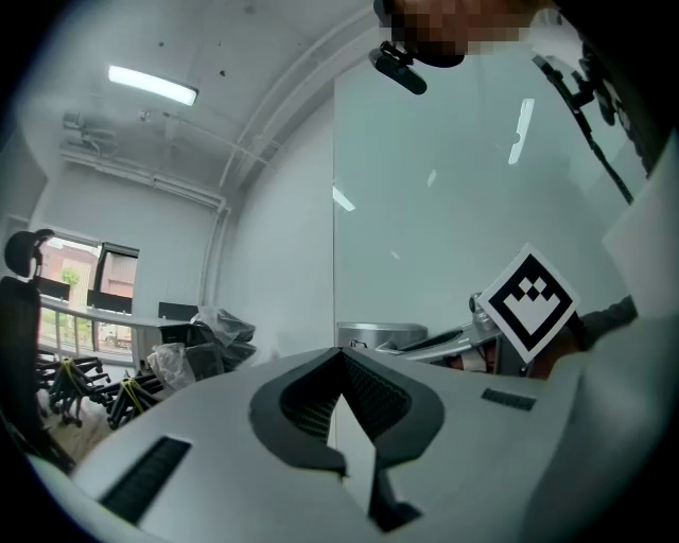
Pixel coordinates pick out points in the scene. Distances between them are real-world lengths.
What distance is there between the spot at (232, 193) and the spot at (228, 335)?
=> About 10.7 feet.
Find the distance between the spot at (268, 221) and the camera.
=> About 5.5 feet.
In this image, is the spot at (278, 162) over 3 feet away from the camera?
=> Yes.
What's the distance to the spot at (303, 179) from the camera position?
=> About 4.4 feet.
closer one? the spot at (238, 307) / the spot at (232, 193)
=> The spot at (238, 307).
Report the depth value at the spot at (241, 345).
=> About 3.5 feet.
